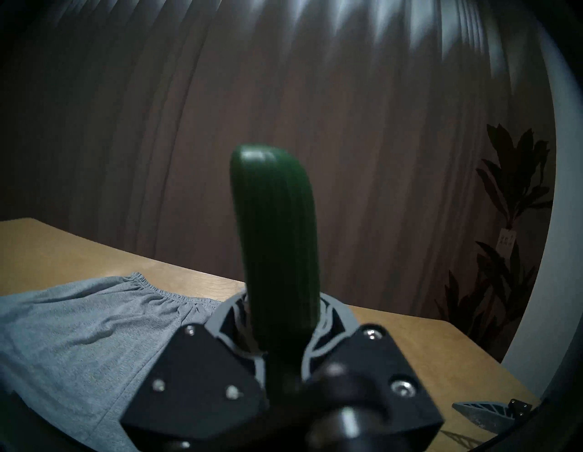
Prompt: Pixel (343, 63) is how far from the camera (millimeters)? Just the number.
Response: 1036

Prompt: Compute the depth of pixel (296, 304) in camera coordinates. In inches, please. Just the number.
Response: 3.1

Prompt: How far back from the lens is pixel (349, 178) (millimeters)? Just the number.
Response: 1075

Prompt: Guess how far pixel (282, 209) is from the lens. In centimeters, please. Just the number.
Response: 7.2

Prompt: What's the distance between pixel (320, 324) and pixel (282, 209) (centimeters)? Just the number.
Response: 5.1

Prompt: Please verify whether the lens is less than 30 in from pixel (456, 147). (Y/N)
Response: N.

